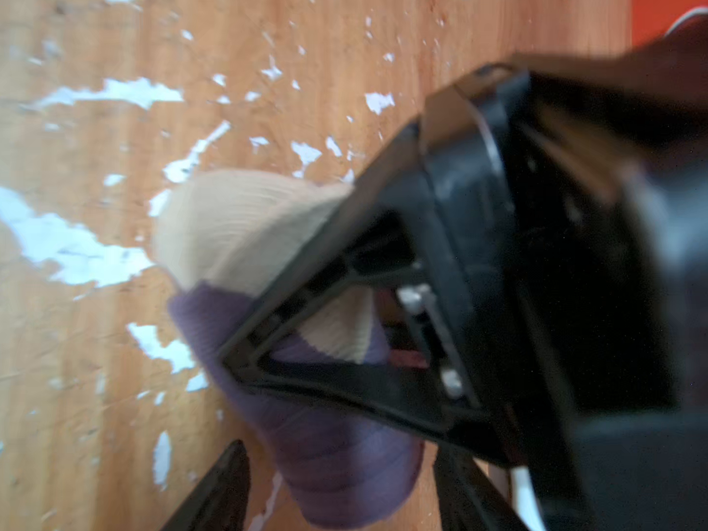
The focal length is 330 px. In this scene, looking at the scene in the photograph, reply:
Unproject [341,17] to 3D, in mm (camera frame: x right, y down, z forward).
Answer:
(-6, -107, 152)

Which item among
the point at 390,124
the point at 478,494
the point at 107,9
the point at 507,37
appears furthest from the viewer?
the point at 507,37

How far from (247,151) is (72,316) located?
0.241 feet

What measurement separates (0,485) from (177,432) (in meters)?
0.04

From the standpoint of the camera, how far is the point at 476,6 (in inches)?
8.90

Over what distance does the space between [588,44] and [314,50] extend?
0.39 metres

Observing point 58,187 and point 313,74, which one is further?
point 313,74

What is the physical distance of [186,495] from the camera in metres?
0.11

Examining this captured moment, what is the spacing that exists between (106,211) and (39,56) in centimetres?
4.0

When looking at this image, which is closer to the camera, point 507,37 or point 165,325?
point 165,325

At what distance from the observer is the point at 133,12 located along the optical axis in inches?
3.92

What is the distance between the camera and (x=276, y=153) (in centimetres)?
12.9

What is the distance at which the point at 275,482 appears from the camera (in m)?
0.13

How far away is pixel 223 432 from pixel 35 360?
58mm

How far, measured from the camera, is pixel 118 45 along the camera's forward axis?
9.7 centimetres

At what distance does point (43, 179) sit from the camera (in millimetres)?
86

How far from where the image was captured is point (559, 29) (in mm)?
318

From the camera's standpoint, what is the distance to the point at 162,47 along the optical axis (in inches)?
4.10

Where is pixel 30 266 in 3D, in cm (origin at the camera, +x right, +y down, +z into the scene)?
(-8.5, 0.0, 8.4)

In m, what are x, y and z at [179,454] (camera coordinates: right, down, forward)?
(-0.057, 0.058, 0.105)

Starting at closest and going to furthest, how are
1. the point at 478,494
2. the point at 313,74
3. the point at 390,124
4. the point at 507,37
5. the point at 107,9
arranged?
the point at 478,494 < the point at 107,9 < the point at 313,74 < the point at 390,124 < the point at 507,37

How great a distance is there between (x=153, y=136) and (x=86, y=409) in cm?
7.8
